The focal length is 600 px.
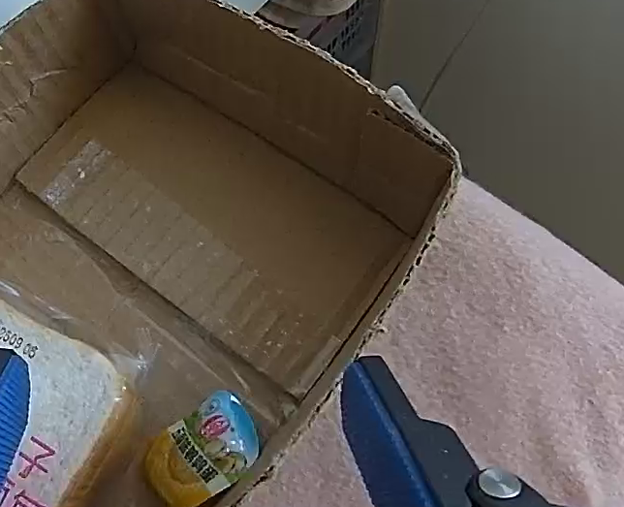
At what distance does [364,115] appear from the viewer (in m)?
0.196

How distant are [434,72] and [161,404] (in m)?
0.683

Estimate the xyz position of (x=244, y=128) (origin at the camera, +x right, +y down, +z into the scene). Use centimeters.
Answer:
(-2.8, -5.3, 24.8)

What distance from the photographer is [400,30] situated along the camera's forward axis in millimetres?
762

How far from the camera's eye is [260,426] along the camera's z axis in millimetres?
203

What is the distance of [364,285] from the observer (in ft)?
0.736

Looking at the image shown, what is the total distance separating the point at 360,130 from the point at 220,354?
9.4 centimetres

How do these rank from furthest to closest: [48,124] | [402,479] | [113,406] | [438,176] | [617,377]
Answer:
[48,124] → [617,377] → [438,176] → [113,406] → [402,479]

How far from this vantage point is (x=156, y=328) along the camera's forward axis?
8.49 inches

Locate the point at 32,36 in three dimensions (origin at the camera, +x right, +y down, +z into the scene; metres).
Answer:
(-0.109, -0.087, 0.208)

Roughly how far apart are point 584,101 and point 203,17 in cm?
57.3

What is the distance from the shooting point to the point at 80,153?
0.783 ft

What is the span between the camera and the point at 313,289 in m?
0.223

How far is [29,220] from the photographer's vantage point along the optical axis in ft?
0.757

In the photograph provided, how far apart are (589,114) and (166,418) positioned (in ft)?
2.067

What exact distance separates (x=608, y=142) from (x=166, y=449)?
2.162 ft

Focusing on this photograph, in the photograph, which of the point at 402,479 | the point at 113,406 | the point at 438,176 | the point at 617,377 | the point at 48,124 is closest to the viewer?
the point at 402,479

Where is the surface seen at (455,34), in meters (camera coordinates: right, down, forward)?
(0.189, -0.265, 0.697)

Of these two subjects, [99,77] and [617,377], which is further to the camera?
[99,77]

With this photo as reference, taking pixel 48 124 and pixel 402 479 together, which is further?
pixel 48 124

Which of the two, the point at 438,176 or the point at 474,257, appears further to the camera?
the point at 474,257

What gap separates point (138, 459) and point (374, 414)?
0.411ft

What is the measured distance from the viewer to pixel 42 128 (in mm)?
237
